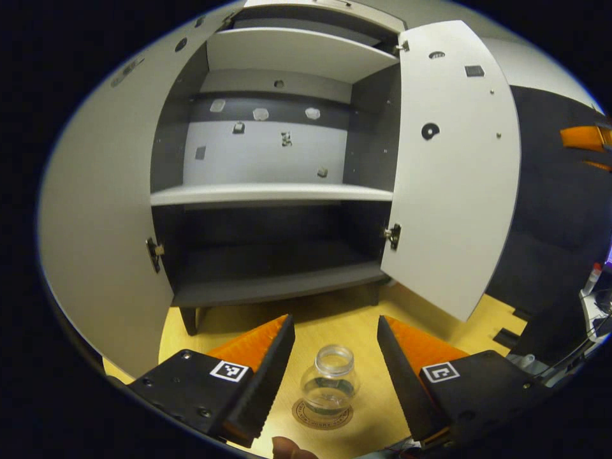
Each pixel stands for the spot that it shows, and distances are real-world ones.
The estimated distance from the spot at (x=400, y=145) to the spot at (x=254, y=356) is 42.2 centimetres.
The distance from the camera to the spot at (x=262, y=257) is 45.3 centimetres.
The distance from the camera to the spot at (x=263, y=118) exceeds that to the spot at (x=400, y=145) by 14.1 centimetres.
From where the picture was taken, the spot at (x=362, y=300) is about 46.1 centimetres away.
